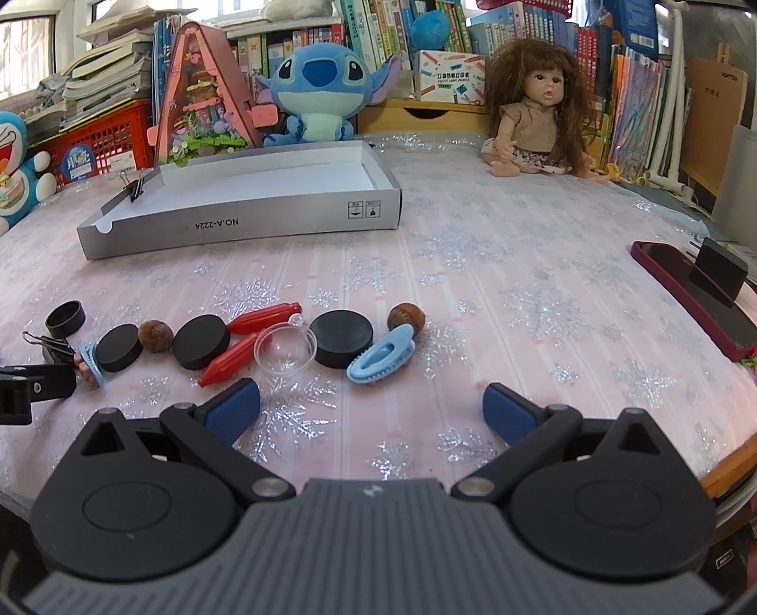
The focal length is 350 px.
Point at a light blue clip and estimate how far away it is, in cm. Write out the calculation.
Pixel: (392, 351)
Opposite edges: (353, 382), (412, 336)
Apparent size = sqrt((412 - 353)^2 + (382 - 336)^2) = 75 px
True size: about 3.6 cm
Distance from the camera = focal length * true size / apparent size = 350 * 3.6 / 75 = 16.8 cm
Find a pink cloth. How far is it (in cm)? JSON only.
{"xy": [529, 287], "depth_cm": 23.2}
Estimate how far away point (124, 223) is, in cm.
24.4
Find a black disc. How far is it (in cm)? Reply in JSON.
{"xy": [203, 338], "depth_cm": 16.9}
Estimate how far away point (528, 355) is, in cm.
17.9
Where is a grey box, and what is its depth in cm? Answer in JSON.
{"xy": [332, 206], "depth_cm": 27.3}
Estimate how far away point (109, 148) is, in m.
0.488
